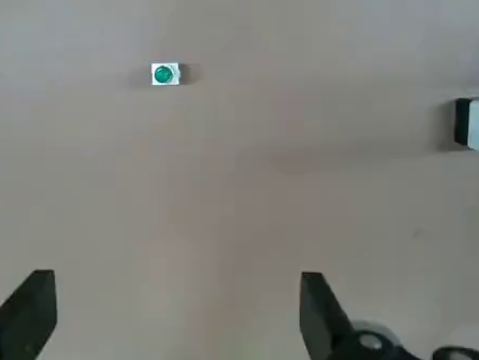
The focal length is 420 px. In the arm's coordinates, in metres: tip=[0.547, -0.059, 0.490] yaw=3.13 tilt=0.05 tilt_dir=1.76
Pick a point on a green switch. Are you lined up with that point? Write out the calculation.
Green switch: pixel (165, 74)
Where the gripper would land: (199, 121)
Gap right in the image: about -0.045 m
Gap up in the image: about 0.071 m
Image right, in the arm's axes = (cos(yaw), sin(yaw)) = (cos(3.13), sin(3.13)) = (-1.000, 0.012)
Image up, in the arm's axes = (-sin(yaw), cos(yaw)) = (-0.012, -1.000)
Move = gap right * image right + gap up * image up = -0.045 * (-1.000, 0.012) + 0.071 * (-0.012, -1.000) = (0.044, -0.072) m
New position = tip + move = (0.547, -0.059) + (0.044, -0.072) = (0.591, -0.131) m
Distance to move = sqrt(0.044^2 + (-0.072)^2) = 0.084 m
Lined up (within 0.02 m)? 0.084 >= 0.02, so no
